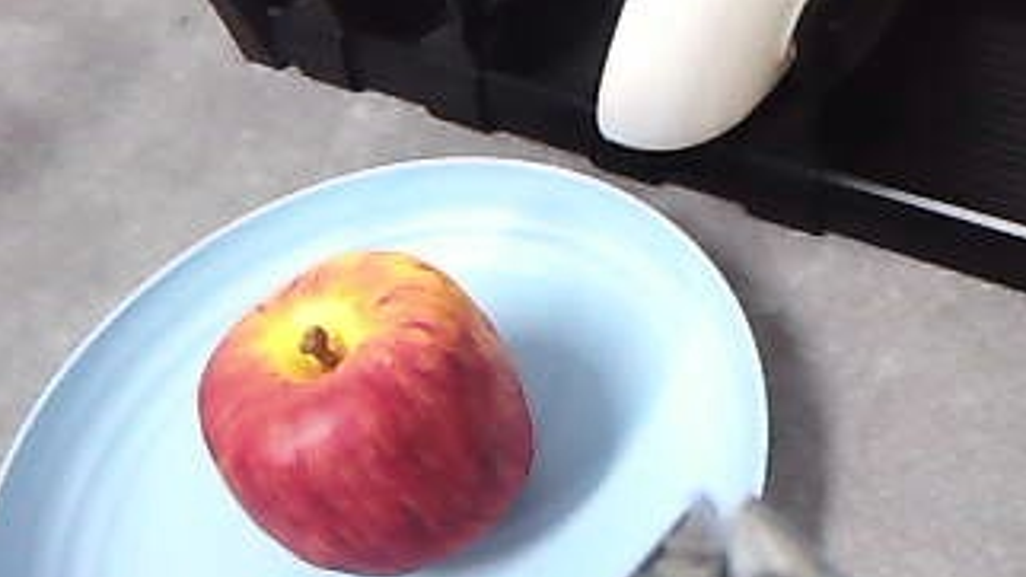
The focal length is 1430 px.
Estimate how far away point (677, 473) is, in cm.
35.6
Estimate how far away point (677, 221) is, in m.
0.41
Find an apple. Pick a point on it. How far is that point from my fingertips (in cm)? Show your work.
Where the fingertips would meet: at (724, 543), depth ≈ 13.4 cm
Apple: at (364, 416), depth ≈ 30.7 cm
Forward = object depth − fingertip depth = 30.7 − 13.4 = 17.3 cm
Right of the fingertips ≈ -7.7 cm
Down from the fingertips ≈ 0.6 cm
Straight-line distance = √(forward² + right² + down²) = √(17.3² + (-7.7)² + 0.6²) = 18.9 cm
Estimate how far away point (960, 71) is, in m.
0.42
